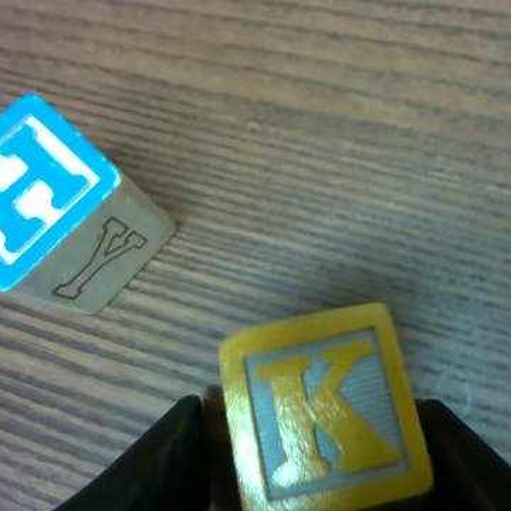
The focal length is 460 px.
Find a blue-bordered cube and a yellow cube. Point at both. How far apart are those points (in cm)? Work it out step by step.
Blue-bordered cube: pixel (47, 219), depth ≈ 8.4 cm
Yellow cube: pixel (327, 437), depth ≈ 7.3 cm
Difference in the image plane ≈ 6.3 cm
Depth difference = 8.4 − 7.3 = 1.1 cm
Straight-line distance = √(difference in the image plane² + depth difference²) = √(6.3² + 1.1²) = 6.4 cm
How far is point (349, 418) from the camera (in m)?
0.074
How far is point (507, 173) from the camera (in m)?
0.114
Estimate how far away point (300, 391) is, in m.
0.075
